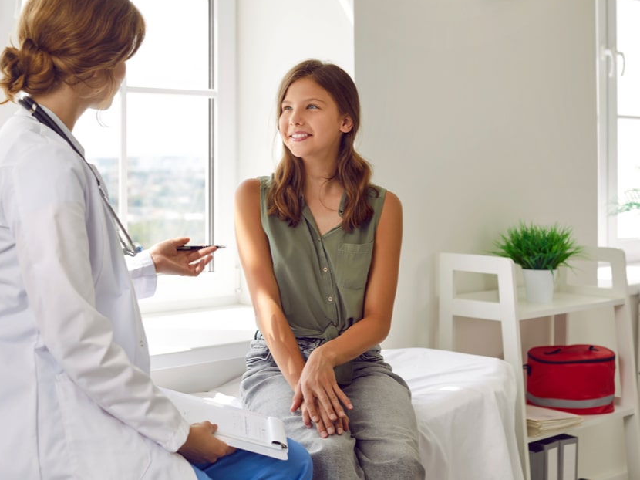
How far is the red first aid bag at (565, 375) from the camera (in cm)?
225.8
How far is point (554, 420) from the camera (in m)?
2.166
